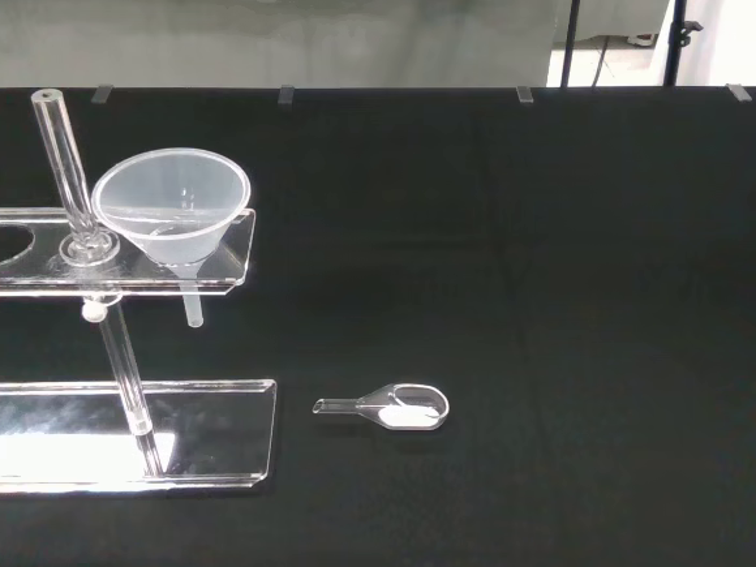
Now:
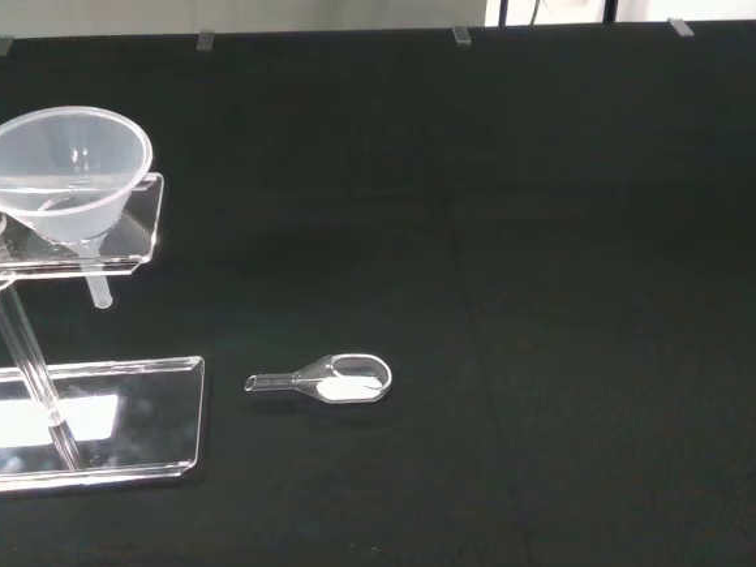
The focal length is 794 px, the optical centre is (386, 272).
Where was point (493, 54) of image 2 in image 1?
[554, 113]
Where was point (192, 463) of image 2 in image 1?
[263, 475]
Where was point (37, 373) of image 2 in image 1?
[130, 385]
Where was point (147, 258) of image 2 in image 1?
[241, 281]
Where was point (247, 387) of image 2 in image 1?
[314, 410]
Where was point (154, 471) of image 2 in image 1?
[228, 480]
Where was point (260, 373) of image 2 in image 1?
[327, 397]
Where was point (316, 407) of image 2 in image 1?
[377, 431]
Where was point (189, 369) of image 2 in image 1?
[263, 391]
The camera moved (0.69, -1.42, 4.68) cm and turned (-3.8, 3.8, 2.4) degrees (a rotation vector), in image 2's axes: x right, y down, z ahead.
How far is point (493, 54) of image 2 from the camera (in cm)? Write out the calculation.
Match in image 1: (554, 113)
Lens distortion: small
Without the rotation = (554, 113) rotated by (3.8, -3.8, -2.4) degrees = (494, 54)
Shift in x = 494 - 493 = 1 px, too small to triangulate
Depth by eye ≈ 95.7 cm
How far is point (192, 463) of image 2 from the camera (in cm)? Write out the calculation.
Match in image 1: (263, 475)
Lens distortion: small
Without the rotation = (263, 475) rotated by (3.8, -3.8, -2.4) degrees = (218, 428)
Shift in y = 428 - 463 = -35 px
Pixels from centre = 428 - 272 = 156 px
Depth = (focal length · move down - pixels from centre · move ahead) / shift = (794 · (-1.42) - 156 · 4.68) / (-35) = (-1127.48 - 730.08) / (-35) = -1857.56 / (-35) = 53.1 cm
